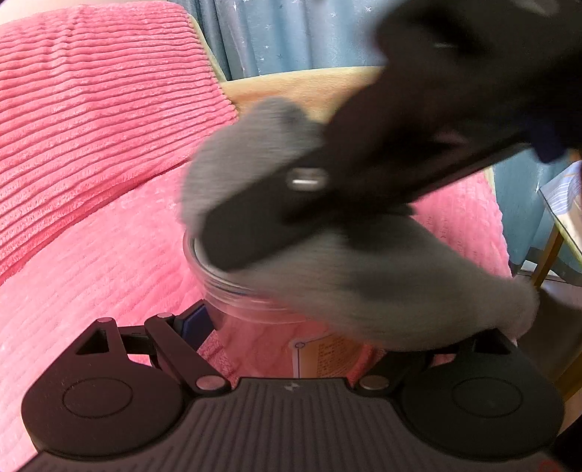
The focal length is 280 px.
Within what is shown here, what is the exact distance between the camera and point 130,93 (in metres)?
0.389

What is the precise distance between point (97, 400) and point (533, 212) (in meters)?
0.842

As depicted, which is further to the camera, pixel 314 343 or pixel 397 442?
pixel 314 343

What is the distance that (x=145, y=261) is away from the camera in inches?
9.14

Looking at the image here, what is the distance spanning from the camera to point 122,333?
8.1 cm

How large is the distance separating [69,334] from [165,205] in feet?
0.699

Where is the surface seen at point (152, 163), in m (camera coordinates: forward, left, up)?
(0.431, 0.243, 0.127)

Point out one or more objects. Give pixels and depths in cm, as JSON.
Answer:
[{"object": "ribbed pink cushion", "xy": [89, 124], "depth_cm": 32.3}, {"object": "container", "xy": [256, 321], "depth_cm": 8.7}]

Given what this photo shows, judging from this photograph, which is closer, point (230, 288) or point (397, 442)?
point (397, 442)

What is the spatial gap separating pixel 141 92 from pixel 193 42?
23.2 cm

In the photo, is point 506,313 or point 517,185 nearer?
point 506,313

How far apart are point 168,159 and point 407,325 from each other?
1.642 feet

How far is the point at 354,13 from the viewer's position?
1.663 ft

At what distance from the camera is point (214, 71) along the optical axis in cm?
62.8

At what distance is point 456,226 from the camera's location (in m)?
0.244

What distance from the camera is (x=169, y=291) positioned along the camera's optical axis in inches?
7.74

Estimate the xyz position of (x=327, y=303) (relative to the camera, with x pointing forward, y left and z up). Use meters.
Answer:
(0.078, -0.011, -0.019)

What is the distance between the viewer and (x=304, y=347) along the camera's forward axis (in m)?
0.092
